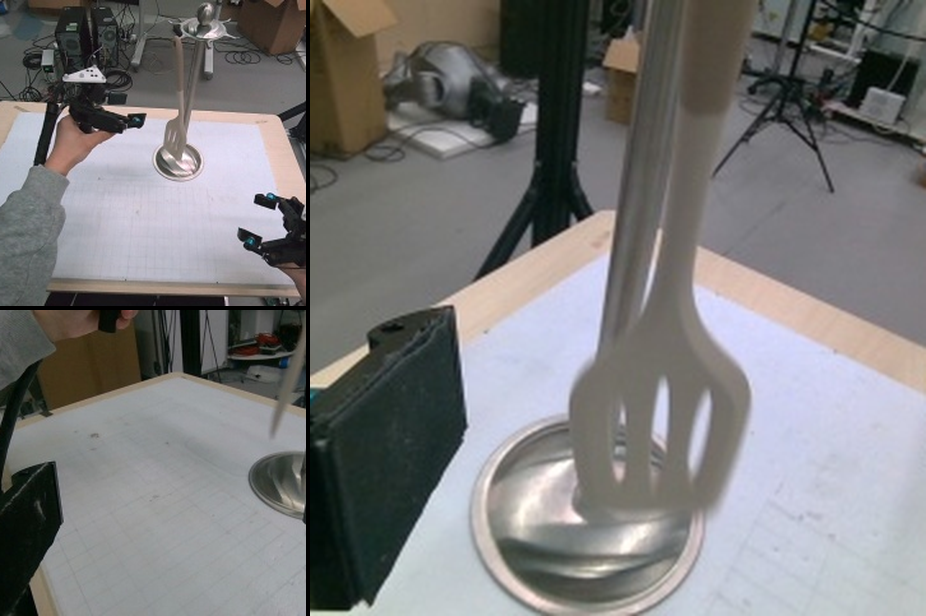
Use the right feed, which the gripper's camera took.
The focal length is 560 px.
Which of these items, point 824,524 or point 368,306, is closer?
point 824,524

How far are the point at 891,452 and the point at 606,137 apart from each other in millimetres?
2360

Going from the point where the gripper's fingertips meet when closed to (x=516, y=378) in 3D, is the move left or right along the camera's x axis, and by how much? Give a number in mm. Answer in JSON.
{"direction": "left", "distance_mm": 93}

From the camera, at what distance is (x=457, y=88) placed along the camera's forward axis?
227.0 cm

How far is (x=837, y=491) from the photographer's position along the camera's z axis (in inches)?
15.45

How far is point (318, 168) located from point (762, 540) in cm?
204.7

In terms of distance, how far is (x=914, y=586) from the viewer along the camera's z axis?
1.119 ft

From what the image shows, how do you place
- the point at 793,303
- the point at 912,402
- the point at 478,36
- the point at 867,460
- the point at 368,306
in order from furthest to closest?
1. the point at 478,36
2. the point at 368,306
3. the point at 793,303
4. the point at 912,402
5. the point at 867,460

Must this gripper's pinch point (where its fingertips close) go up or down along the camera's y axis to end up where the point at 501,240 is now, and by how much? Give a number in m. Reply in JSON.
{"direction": "up", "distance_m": 0.181}

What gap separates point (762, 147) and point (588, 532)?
2682 millimetres

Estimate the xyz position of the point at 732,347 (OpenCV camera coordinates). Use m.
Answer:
(0.104, 0.036, 0.504)

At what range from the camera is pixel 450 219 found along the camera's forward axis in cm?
180.7

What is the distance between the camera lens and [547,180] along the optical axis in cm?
140.7

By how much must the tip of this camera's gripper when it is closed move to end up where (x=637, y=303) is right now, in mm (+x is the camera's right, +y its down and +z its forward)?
(-5, -9, 140)

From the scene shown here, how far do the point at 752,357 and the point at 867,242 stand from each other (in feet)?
5.991

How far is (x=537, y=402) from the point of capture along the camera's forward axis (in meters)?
0.423

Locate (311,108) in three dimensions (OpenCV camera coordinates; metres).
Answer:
(-1.047, -0.681, 1.940)

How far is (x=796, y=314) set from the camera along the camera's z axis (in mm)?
578

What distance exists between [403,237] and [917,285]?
1691 millimetres

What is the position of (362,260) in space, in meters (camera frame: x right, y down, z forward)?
(-0.709, -0.132, 1.578)

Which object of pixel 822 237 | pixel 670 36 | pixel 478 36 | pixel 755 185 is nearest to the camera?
pixel 670 36

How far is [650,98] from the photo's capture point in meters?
0.195

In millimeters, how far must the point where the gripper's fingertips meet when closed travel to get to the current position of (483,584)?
265

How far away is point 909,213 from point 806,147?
0.703 metres

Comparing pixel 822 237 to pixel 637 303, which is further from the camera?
pixel 822 237

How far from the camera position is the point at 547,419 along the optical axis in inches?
15.93

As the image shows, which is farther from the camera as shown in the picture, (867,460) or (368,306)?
(368,306)
